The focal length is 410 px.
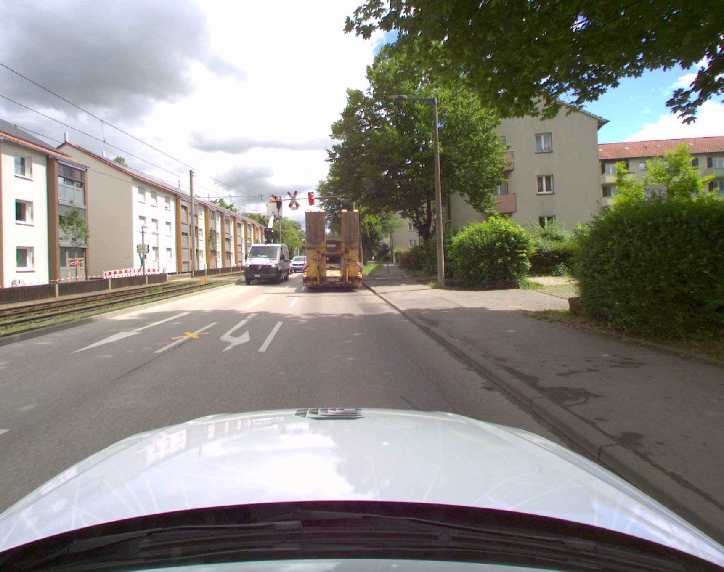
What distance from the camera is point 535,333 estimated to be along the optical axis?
7.22 meters

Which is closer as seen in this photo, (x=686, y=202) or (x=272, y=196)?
(x=686, y=202)

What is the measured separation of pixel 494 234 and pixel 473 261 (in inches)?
51.1

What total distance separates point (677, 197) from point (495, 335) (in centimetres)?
335

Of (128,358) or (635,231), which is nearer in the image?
(128,358)

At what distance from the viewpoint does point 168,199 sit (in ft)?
131

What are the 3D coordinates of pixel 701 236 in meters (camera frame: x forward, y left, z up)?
(6.22, -4.74, 0.72)

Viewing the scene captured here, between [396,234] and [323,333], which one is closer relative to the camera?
[323,333]

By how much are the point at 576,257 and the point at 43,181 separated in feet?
92.0

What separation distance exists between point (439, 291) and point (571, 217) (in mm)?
15758

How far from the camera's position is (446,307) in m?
11.3

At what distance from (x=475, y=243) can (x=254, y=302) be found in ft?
28.5

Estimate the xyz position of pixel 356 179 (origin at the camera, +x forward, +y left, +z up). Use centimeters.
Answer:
(2413, 42, 630)

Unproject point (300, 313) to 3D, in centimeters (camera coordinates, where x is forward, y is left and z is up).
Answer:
(1111, 173, -74)

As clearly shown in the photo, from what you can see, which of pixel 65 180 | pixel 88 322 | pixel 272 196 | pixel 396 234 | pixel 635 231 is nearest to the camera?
pixel 635 231

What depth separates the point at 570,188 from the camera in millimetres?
26457

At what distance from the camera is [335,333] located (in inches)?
326

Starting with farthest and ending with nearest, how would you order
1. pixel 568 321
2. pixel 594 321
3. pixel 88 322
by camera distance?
pixel 88 322
pixel 568 321
pixel 594 321

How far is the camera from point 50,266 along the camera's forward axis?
2305 cm

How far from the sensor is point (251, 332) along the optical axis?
27.2ft

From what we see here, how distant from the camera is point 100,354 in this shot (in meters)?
6.34

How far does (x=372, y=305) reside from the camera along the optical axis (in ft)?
41.4

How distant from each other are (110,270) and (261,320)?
29992 millimetres
